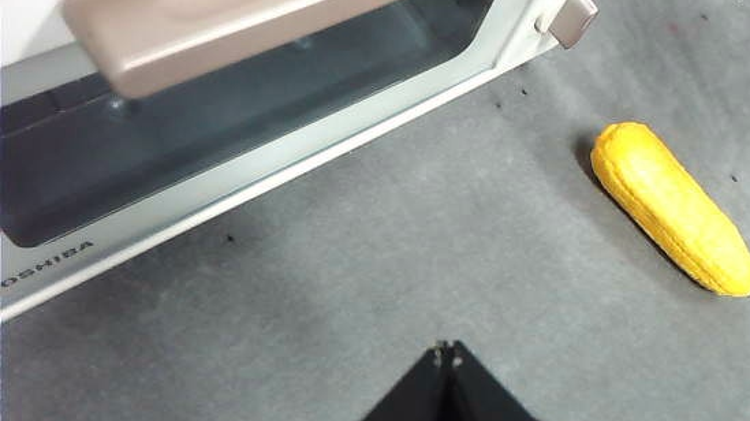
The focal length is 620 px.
- If you're looking at the handle in the image and want to look at the corn next, which way do you shift your gaze, right or left?
- right
- Suppose the corn got nudged directly toward the handle. Would it move to the left or right in the image?
- left
- Sorting items by how far they are from the camera, farthest first, does the corn come after the handle?
- no
